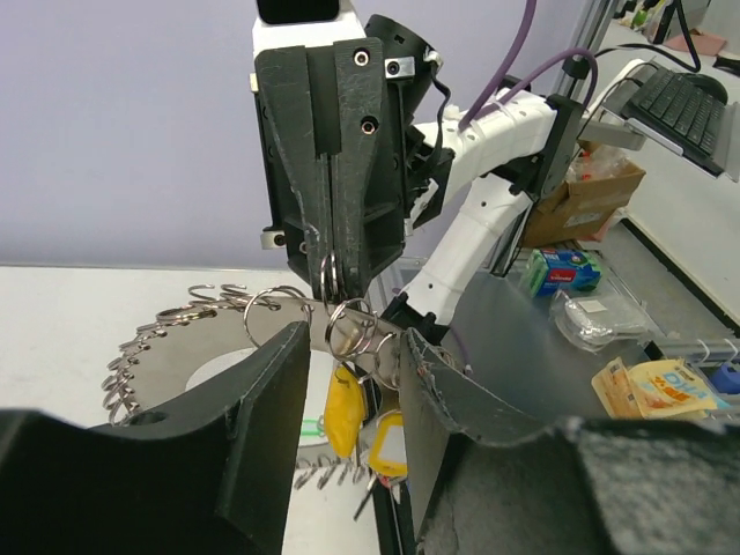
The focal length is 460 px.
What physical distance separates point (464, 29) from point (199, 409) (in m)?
0.719

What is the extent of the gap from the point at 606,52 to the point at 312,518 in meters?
0.735

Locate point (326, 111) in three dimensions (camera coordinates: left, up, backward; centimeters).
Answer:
(1.8, 7.6, -20.1)

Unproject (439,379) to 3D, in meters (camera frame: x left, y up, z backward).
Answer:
(-0.015, -0.021, -0.096)

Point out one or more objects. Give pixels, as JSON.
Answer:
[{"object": "keyring", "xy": [162, 335]}]

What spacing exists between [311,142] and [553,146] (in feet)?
1.209

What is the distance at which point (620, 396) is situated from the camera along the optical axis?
663 mm

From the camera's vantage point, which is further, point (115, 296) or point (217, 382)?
point (115, 296)

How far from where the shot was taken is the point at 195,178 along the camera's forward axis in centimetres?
74.9

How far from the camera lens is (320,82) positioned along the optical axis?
204 millimetres

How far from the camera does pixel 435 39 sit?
2.169 ft

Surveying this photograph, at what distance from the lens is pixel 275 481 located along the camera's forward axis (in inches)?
4.05

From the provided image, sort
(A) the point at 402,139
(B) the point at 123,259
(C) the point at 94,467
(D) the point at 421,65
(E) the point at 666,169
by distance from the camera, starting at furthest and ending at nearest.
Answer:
(E) the point at 666,169 > (B) the point at 123,259 > (D) the point at 421,65 > (A) the point at 402,139 > (C) the point at 94,467

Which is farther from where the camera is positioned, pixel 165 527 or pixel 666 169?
pixel 666 169

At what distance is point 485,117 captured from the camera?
41.7 centimetres

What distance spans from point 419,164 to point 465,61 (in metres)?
0.446

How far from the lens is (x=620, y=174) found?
1002 mm

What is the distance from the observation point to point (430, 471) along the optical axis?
7.0 centimetres
